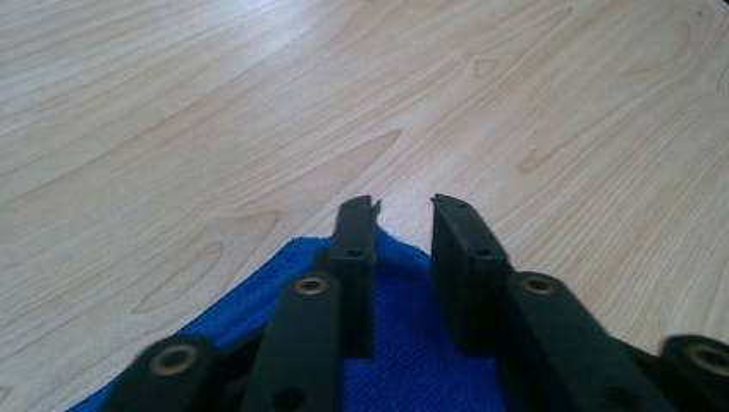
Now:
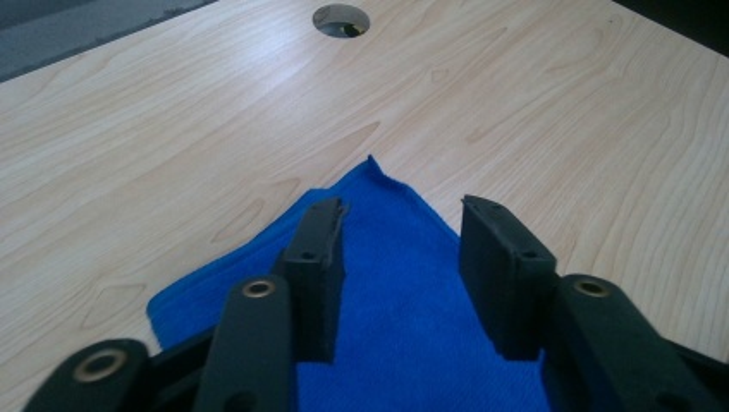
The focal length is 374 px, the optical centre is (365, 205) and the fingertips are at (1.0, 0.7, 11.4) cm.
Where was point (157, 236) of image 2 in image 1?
[44, 297]
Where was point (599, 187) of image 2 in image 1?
[690, 252]
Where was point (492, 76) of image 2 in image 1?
[553, 75]
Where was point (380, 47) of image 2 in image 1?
[408, 17]
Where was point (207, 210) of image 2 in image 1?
[132, 256]
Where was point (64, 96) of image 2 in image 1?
out of view
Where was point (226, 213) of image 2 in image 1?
[161, 264]
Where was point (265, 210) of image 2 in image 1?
[223, 262]
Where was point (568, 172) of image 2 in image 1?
[651, 225]
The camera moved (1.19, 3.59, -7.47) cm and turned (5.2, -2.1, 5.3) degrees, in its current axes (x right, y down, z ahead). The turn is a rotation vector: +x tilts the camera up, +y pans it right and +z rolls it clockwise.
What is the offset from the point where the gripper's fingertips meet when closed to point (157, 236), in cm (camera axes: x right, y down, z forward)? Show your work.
Match in image 1: (44, 297)
Lens distortion: small
Without the rotation = (44, 297) rotated by (-5.2, 2.1, -5.3) degrees = (69, 360)
Disparity in y = 360 - 236 = 124 px
Pixels from centre = 360 - 205 = 155 px
Depth = (focal length * move down - pixels from centre * move ahead) / disparity = (374 * 3.59 - 155 * (-7.47)) / 124 = (1342.66 - (-1157.85)) / 124 = 2500.51 / 124 = 20.2 cm
Right of the camera = (x - centre x) * depth / focal length = (157 - 365) * 20.2 / 374 = -11.2 cm
Down from the camera = (y - centre y) * depth / focal length = (236 - 205) * 20.2 / 374 = 1.7 cm
From the fingertips = (right, down, depth) - fingertips = (-11.2, 1.7, 20.2) - (1.0, 0.7, 11.4) = (-12.2, 1.0, 8.8) cm
Would closing now pinch that exact spot? no
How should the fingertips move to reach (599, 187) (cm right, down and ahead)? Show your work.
Match in image 1: (690, 252)
Lens distortion: small
Without the rotation = (690, 252) rotated by (-5.2, 2.1, -5.3) degrees = (724, 257)
Disparity in x = 724 - 599 = 125 px
Pixels from centre = 724 - 365 = 359 px
Depth = (focal length * move right - pixels from centre * move ahead) / disparity = (374 * 1.19 - 359 * (-7.47)) / 125 = (445.06 - (-2681.73)) / 125 = 3126.79 / 125 = 25.0 cm
Right of the camera ≈ 15.8 cm
Down from the camera ≈ -1.2 cm
From the fingertips = (right, down, depth) - fingertips = (15.8, -1.2, 25.0) - (1.0, 0.7, 11.4) = (14.8, -1.9, 13.6) cm
Would closing now pinch that exact spot? no
